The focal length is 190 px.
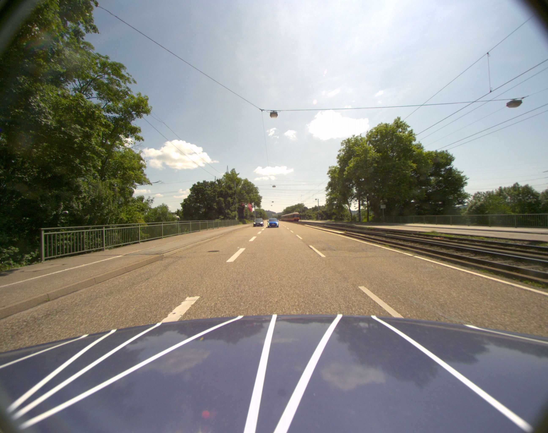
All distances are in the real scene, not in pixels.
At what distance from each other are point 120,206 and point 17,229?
7.52 m

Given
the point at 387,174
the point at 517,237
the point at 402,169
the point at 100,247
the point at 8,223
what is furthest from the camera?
the point at 387,174

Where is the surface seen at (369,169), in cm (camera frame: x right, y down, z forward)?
(1697, -893, 3464)

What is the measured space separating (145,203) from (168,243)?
10363mm

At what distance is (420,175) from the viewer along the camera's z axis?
39694 mm

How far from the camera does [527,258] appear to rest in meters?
7.07

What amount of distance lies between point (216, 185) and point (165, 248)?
38.1 m

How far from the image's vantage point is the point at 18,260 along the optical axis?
699 centimetres

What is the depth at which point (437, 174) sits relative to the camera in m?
39.5

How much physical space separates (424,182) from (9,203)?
51630mm

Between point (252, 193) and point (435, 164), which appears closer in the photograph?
point (435, 164)

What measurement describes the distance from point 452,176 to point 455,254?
45072 millimetres

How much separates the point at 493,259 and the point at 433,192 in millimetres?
39410

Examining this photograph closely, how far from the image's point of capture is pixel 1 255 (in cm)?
624

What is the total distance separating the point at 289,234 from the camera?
18011 mm

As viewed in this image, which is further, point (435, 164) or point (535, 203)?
point (535, 203)

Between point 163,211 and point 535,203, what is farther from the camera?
point 535,203

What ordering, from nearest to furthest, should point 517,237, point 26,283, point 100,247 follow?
1. point 26,283
2. point 100,247
3. point 517,237

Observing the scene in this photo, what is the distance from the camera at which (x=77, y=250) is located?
878 cm

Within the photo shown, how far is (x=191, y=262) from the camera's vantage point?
25.0 feet

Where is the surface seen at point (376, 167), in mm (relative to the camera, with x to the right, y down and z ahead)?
(17947, -9032, 33996)

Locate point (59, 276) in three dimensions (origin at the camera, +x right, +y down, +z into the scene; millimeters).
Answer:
(-6370, 1707, 5700)

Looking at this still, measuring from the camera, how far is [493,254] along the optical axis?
8.18 m
